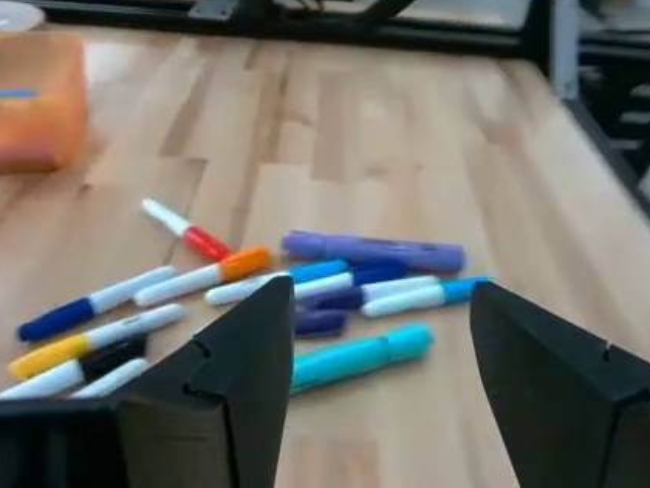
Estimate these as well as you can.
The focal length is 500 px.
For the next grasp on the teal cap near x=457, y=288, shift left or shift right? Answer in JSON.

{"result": "right"}

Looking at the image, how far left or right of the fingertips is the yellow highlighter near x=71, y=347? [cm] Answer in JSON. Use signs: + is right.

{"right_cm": -15}

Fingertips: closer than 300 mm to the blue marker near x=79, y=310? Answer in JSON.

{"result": true}

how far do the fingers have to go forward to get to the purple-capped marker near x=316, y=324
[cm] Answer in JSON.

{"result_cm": 15}

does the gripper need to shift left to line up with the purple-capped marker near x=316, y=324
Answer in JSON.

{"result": true}

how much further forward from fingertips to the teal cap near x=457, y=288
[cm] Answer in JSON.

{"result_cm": 19}

